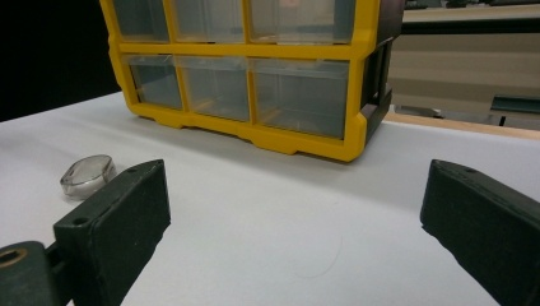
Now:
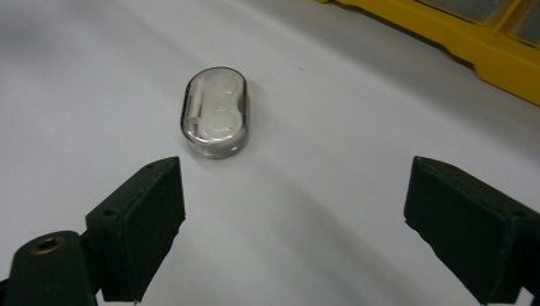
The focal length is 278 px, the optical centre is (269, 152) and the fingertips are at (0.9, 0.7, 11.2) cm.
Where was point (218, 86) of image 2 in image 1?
[93, 162]
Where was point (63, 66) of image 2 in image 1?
out of view
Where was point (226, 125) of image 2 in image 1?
[91, 177]
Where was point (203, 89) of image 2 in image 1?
[82, 165]
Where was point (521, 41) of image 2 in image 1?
[265, 125]
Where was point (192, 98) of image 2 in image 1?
[73, 170]
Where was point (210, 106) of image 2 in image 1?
[84, 172]
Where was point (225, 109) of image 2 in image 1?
[93, 172]
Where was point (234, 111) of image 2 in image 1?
[99, 171]
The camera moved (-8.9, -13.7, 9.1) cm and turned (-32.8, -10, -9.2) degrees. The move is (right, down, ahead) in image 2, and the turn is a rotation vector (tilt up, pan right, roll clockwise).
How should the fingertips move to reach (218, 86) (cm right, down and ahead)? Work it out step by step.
Match in image 1: (93, 162)
Lens distortion: small
Corrected for the turn = (93, 162) rotated by (32.8, 10, 9.2) degrees = (145, -35)
Disparity in y = -35 - 86 = -121 px
Pixels from centre = -35 - 152 = -187 px
Depth = (focal length * move down - pixels from centre * move ahead) / disparity = (278 * (-13.7) - (-187) * 9.1) / (-121) = (-3808.6 - (-1701.7)) / (-121) = -2106.9 / (-121) = 17.4 cm
Right of the camera = (x - centre x) * depth / focal length = (218 - 269) * 17.4 / 278 = -3.2 cm
Down from the camera = (y - centre y) * depth / focal length = (86 - 152) * 17.4 / 278 = -4.1 cm
Offset = (right, down, depth) - fingertips = (-3.2, -4.1, 17.4) - (0.9, 0.7, 11.2) = (-4.1, -4.8, 6.2) cm
Would the fingertips close on that exact spot? no
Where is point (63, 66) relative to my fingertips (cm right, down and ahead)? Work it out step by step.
Match in image 1: out of view, so can't triangulate
Estimated depth ≈ 22.2 cm
Right of the camera ≈ -16.7 cm
Down from the camera ≈ -6.9 cm
Offset = (right, down, depth) - fingertips = (-16.7, -6.9, 22.2) - (0.9, 0.7, 11.2) = (-17.6, -7.6, 11.0) cm
Would the fingertips close on that exact spot? no
